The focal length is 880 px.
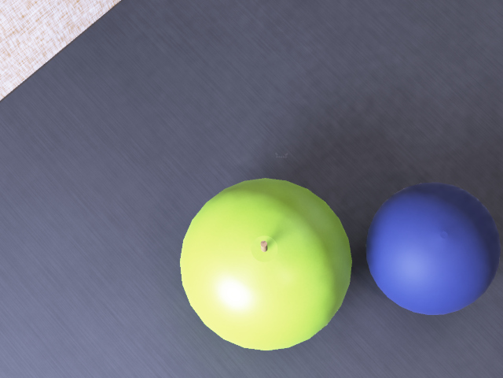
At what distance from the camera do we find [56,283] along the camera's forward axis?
1.346 ft

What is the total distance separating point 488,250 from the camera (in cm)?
35.8

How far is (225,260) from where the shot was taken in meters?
0.345

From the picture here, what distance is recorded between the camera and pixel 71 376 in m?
0.399

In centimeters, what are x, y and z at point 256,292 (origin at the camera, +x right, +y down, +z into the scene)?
(0.2, 4.0, 34.2)

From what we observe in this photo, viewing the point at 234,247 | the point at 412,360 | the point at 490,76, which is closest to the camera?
the point at 234,247

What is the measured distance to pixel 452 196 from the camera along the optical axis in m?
0.363

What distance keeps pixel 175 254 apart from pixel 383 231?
0.336 feet

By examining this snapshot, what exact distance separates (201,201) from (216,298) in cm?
7.9

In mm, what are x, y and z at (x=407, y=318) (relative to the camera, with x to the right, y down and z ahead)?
(71, 59, 401)

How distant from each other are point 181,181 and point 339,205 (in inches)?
2.98

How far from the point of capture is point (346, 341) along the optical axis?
39.9cm

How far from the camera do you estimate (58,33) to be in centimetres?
117.7

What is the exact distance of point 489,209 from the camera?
0.412 metres

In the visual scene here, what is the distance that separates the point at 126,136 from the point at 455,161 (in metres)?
0.158

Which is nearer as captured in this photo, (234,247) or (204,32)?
(234,247)

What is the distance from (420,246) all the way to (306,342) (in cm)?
7.8

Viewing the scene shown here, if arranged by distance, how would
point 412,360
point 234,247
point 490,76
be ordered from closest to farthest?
point 234,247, point 412,360, point 490,76

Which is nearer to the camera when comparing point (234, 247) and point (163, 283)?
point (234, 247)

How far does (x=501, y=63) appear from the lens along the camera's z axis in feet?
1.410

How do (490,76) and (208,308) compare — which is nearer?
(208,308)

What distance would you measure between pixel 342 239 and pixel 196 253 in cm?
6.0

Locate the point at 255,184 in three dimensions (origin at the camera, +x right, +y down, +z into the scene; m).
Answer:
(0.001, -0.002, 0.363)
